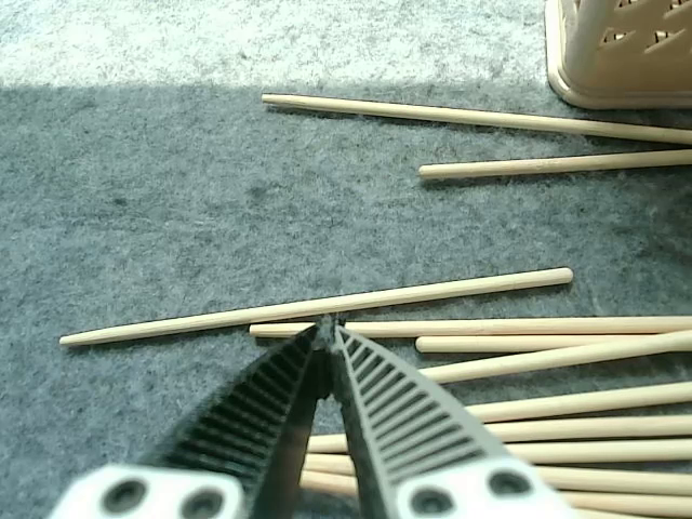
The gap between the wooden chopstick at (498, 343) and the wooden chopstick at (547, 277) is 1.3 centimeters.
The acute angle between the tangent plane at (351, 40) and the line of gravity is 90°.
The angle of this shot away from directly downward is 25°.
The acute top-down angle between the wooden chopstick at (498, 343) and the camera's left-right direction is 1°.
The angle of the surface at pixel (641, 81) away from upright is 2°.
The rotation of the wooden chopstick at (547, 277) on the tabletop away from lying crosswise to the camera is 5°.
